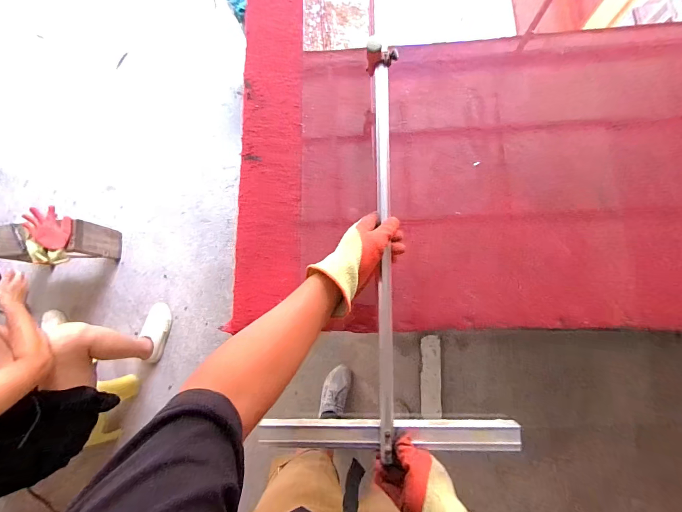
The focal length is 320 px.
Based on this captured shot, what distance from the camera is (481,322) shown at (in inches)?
23.81

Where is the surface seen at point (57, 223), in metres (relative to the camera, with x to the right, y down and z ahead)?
(-1.132, -0.130, 1.263)

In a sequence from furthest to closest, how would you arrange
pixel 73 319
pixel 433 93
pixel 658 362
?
pixel 73 319, pixel 658 362, pixel 433 93

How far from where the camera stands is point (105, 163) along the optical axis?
5.593 ft

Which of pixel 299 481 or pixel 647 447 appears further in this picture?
pixel 647 447

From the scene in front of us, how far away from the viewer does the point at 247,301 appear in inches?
24.47

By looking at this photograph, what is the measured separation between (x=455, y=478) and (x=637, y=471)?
0.782 metres

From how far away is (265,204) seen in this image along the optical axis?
670 mm

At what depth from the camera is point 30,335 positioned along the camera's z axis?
92.7cm

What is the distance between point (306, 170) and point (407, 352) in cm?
100.3

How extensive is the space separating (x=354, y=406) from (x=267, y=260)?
3.309 feet

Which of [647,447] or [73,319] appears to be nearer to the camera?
[647,447]

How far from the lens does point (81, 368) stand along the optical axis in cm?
107.8

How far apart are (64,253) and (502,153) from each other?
1607mm

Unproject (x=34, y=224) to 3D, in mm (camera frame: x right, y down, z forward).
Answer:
(-1203, -125, 1240)

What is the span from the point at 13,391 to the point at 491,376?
1.727 m

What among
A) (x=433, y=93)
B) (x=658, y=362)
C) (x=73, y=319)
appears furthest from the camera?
(x=73, y=319)

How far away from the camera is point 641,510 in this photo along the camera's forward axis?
1357mm

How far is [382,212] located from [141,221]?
4.976 feet

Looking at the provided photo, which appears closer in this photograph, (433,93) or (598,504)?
(433,93)

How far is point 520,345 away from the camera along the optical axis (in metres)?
1.471

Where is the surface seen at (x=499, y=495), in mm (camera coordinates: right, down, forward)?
(710, 1066, 1407)

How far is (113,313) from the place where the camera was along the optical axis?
1.501 meters
